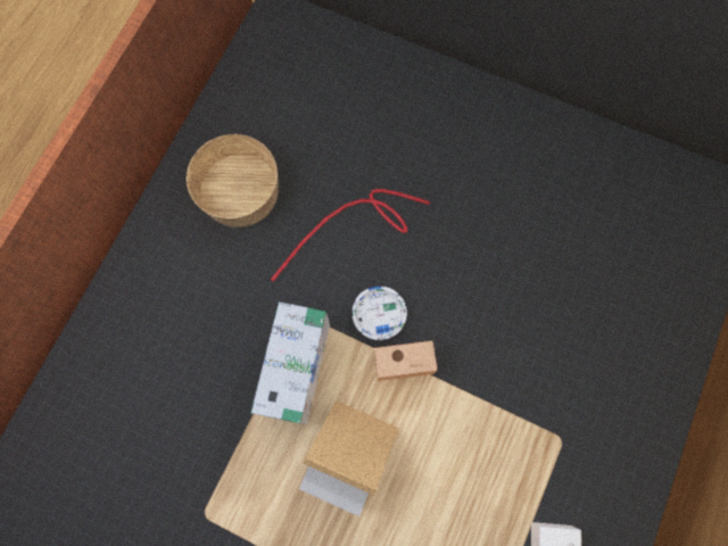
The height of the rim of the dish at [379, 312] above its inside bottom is 1 cm.
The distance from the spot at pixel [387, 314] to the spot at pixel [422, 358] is 10 cm.
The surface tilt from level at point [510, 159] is 0 degrees.
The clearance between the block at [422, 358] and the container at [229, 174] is 26 cm.
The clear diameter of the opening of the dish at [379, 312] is 7 cm.
